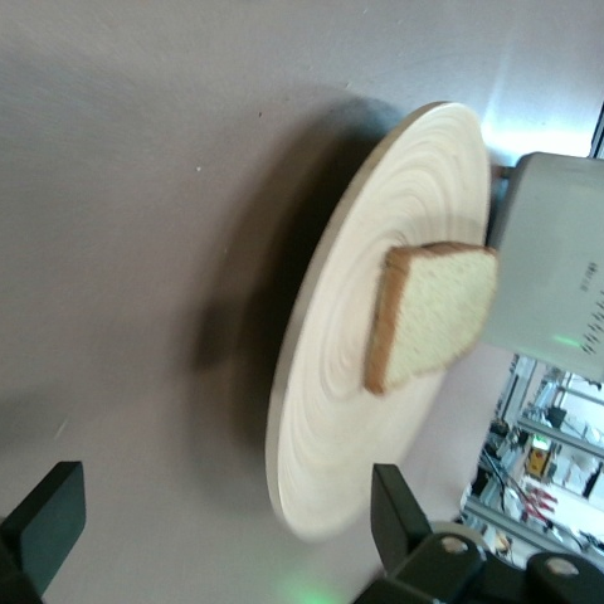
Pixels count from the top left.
(1) Find: distance between gripper tips and the plate located at x=420, y=189. Use centimetres.
Solution: around 24.6 cm
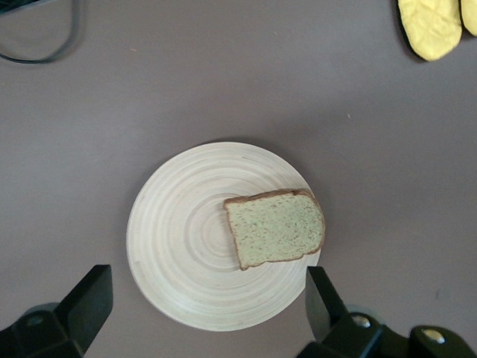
(2) Find: distance between gripper tips and the plate located at x=186, y=271. Use centimetres.
Solution: around 39.2 cm
